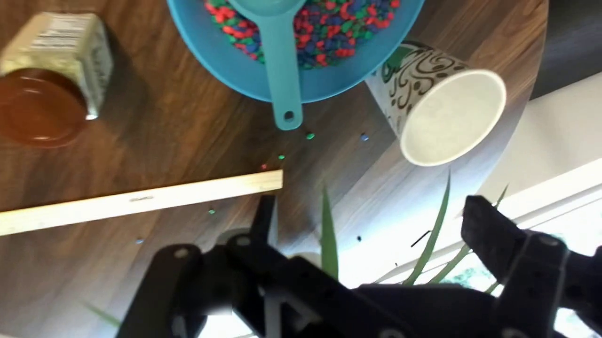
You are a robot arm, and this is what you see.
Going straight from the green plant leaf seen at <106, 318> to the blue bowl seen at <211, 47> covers 453 mm.
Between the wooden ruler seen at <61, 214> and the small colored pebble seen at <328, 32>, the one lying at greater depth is the wooden ruler.
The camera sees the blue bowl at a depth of 242 mm.
